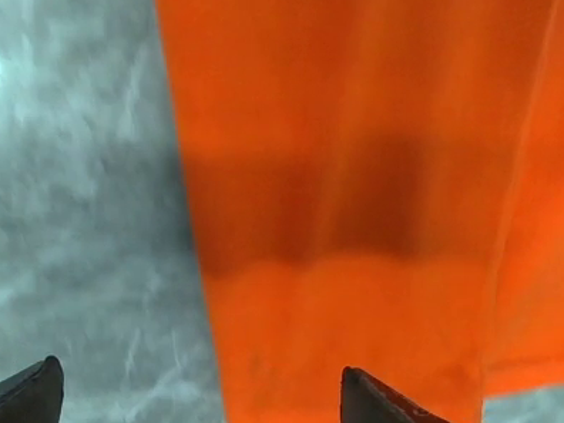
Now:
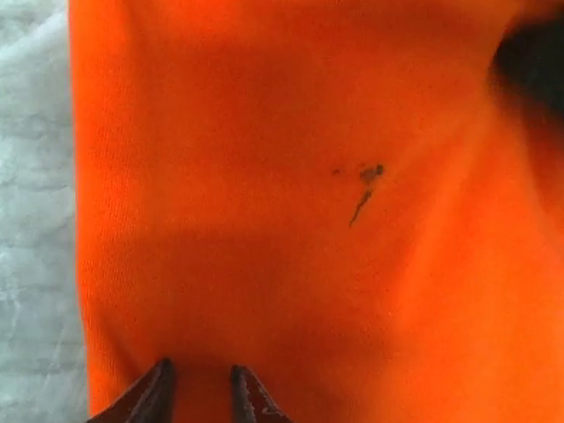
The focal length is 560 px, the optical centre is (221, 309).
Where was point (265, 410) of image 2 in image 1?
on the gripper
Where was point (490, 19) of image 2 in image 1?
out of view
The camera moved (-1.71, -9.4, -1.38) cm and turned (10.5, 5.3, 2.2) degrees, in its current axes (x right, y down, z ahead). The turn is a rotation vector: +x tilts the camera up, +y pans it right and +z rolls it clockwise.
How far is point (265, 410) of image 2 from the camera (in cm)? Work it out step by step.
In image 1: it moves with the camera, so can't triangulate
Depth ≈ 10.8 cm
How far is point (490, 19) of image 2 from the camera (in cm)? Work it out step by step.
In image 1: out of view, so can't triangulate
Depth ≈ 12.5 cm
